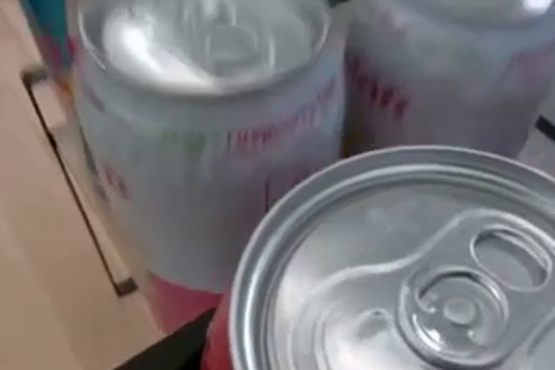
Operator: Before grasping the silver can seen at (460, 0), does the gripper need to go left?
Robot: no
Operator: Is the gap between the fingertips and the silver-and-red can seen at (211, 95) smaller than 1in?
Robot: no
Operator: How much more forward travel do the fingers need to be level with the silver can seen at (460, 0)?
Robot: Looks like 6.5cm.
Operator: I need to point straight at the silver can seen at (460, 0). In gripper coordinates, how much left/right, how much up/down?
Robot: It's 1.9cm to the right and 6.6cm up.
